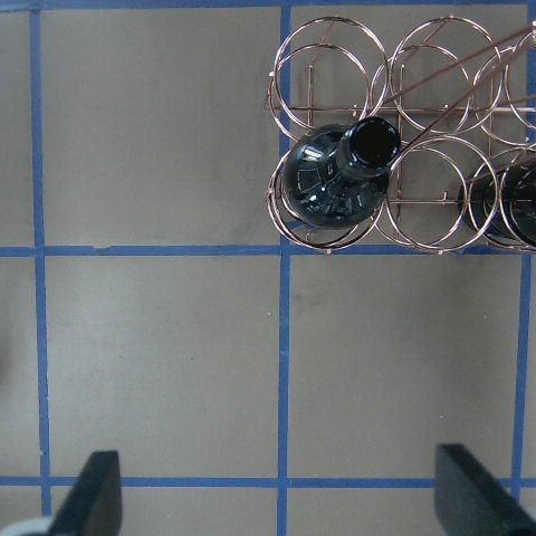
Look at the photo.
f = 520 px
the bottle at 348,194 gripper-relative location: Right: 6 cm, up: 9 cm and forward: 17 cm
